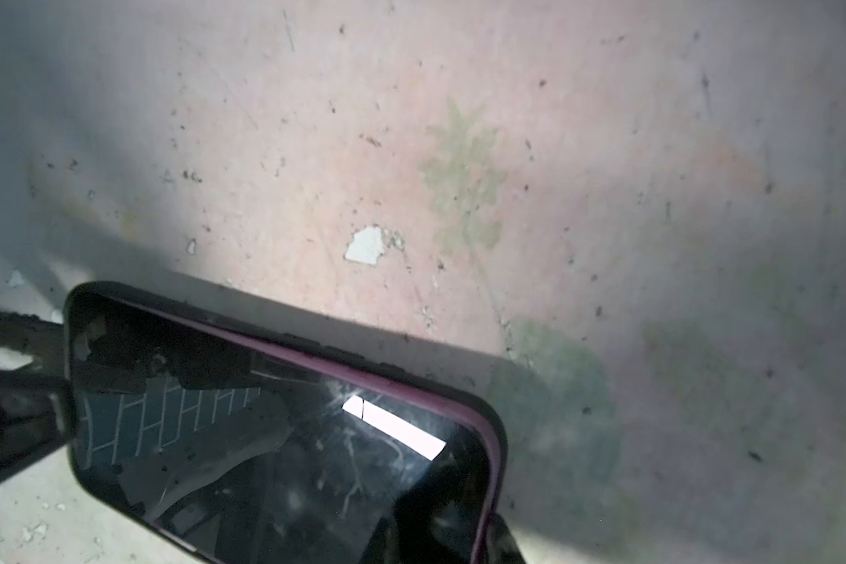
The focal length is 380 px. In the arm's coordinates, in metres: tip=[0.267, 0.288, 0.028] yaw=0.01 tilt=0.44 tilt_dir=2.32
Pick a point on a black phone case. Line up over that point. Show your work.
Black phone case: pixel (280, 449)
Going straight down, the gripper lands at: (438, 520)
Gap right in the image ≈ -0.048 m
Gap up in the image ≈ 0.012 m
Image right, in the arm's axes = (cos(yaw), sin(yaw)) = (cos(0.01), sin(0.01)) = (1.000, 0.010)
Image up, in the arm's axes = (-sin(yaw), cos(yaw)) = (-0.010, 1.000)
Move = gap right * image right + gap up * image up = -0.048 * (1.000, 0.010) + 0.012 * (-0.010, 1.000) = (-0.048, 0.012) m
New position = tip + move = (0.267, 0.288) + (-0.048, 0.012) = (0.219, 0.300) m
Length of the move = sqrt((-0.048)^2 + 0.012^2) = 0.049 m
Lined up to begin with (within 0.02 m)? 0.049 >= 0.02, so no
